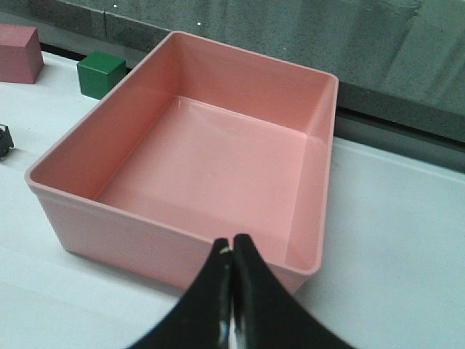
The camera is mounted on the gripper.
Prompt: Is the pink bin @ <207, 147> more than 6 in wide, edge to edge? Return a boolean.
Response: true

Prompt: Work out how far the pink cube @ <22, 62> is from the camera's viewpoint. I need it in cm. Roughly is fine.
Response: ~50 cm

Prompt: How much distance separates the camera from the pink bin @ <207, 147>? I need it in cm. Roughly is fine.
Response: ~49 cm

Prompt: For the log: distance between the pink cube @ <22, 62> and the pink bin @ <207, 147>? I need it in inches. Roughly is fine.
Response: ~11 in

